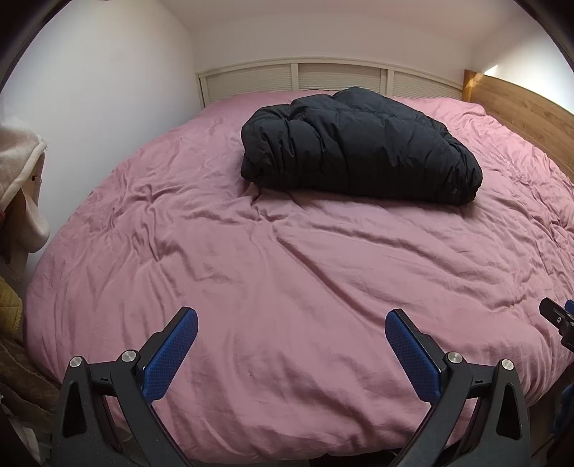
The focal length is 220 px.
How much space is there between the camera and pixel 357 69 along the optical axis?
4.075ft

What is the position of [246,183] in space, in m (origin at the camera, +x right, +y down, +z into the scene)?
(-0.093, -0.127, 0.441)

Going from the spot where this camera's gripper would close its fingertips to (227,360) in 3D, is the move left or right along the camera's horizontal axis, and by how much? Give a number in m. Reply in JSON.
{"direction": "left", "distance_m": 0.061}

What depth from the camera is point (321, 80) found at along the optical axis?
134.8cm

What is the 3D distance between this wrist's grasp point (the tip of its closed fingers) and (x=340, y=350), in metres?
0.099

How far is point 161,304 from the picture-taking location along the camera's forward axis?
24.3 cm

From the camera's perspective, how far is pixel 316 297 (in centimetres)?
24.7

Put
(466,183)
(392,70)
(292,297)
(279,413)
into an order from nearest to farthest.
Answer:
(279,413), (292,297), (466,183), (392,70)

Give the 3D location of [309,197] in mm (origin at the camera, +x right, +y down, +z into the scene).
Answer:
(33, -84, 393)

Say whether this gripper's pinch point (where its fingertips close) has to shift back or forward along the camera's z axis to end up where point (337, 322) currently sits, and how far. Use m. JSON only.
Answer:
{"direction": "forward", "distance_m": 0.089}

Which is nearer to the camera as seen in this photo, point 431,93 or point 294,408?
point 294,408

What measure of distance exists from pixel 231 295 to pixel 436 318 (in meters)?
0.247

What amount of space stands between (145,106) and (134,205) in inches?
37.63

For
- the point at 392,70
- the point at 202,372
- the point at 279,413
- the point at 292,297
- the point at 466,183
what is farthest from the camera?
the point at 392,70

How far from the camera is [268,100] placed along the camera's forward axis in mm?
1122

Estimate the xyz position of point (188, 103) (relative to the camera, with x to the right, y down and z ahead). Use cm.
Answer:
(-78.0, -106.2, 129.4)

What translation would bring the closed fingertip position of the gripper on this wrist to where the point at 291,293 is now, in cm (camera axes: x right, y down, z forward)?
(0.0, 2.1, 12.1)

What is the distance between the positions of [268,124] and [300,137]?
0.238 feet

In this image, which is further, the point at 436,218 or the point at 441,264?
the point at 436,218

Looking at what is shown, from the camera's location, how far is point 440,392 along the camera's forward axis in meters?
0.052

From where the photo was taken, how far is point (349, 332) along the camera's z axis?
0.678 feet

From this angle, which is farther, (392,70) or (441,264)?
(392,70)

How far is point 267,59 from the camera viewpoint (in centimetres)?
122.8

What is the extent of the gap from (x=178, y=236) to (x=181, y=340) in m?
0.277

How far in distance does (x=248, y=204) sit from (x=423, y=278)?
0.304 metres

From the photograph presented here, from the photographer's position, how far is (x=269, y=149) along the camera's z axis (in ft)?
1.168

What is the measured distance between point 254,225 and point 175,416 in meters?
0.287
